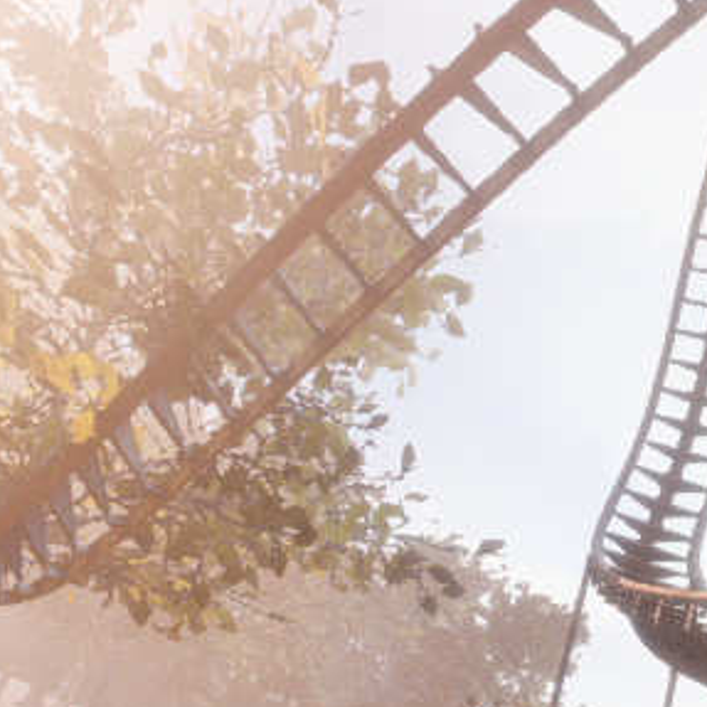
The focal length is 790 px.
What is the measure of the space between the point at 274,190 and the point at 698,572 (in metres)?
11.9

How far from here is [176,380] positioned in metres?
12.5

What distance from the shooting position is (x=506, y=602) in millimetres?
64804

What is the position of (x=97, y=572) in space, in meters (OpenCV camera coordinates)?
(-5.83, 5.17, 18.19)

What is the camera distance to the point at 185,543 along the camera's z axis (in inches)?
569

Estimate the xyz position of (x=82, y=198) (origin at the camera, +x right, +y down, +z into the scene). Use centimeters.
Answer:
(-444, -243, 1415)

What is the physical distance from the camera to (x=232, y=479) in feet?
42.2

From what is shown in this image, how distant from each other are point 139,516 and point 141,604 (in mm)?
6732

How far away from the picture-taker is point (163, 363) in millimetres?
11683

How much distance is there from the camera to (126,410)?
12.0 m

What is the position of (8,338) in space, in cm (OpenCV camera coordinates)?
(-484, -9, 1186)

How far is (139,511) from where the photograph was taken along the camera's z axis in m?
12.5

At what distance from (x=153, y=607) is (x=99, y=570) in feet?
13.7

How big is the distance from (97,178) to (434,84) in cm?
439

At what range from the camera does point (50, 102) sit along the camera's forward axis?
22303 millimetres

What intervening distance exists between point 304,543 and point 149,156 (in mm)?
6963

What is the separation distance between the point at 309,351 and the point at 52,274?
47.0 m

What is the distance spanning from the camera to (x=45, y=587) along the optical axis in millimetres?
13894
